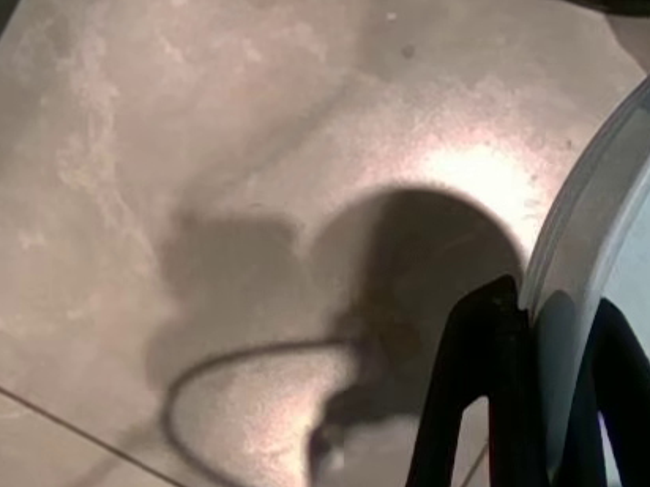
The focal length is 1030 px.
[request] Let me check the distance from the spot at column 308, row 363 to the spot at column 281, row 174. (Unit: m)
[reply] about 0.116 m
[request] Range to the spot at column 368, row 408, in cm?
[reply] about 63.6 cm
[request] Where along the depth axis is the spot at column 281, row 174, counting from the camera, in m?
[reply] about 0.637 m
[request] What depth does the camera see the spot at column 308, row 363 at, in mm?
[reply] about 637 mm
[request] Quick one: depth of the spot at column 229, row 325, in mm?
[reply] about 639 mm
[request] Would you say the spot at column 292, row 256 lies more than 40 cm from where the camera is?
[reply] yep
